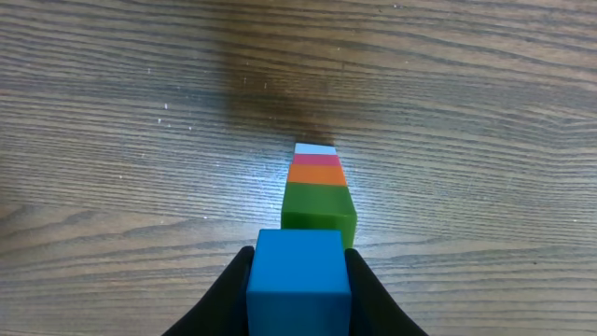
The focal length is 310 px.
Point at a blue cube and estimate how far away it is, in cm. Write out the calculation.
Location: (299, 287)
Edge pixels: (249, 282), (348, 282)
Size in pixels = 348 − 249 = 99 px
Real size ≈ 2.5 cm
Distance = focal length × real size / size in pixels = 310 × 2.5 / 99 = 7.8 cm
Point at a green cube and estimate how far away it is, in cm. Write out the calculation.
Location: (318, 208)
Edge pixels: (283, 206), (356, 219)
Size in pixels = √((356 − 283)² + (219 − 206)²) = 74 px
Real size ≈ 2.7 cm
Distance = focal length × real size / size in pixels = 310 × 2.7 / 74 = 11.3 cm
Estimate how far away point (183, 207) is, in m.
0.22
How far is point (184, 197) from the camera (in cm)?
21.5
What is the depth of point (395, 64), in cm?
18.5
